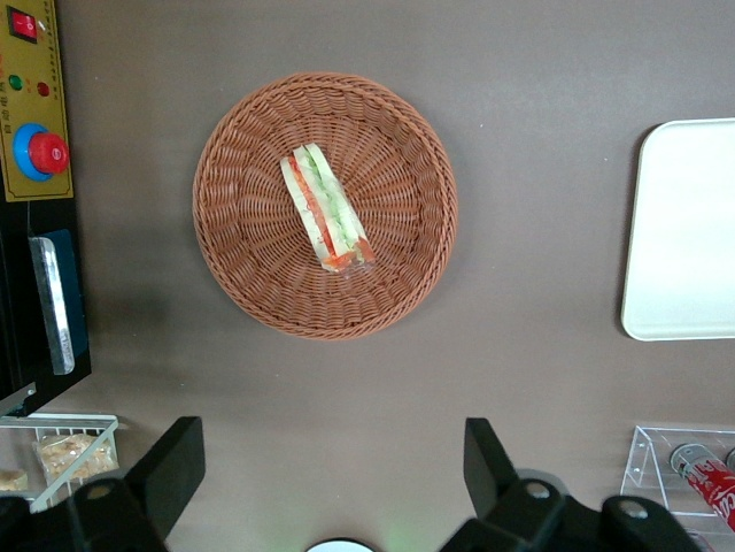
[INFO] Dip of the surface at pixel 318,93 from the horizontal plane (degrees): 56
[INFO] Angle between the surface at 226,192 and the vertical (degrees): 35
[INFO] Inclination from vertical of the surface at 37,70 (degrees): 3
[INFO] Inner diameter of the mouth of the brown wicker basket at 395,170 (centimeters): 27.5
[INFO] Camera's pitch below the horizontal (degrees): 74
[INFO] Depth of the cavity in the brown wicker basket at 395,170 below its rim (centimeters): 4.2
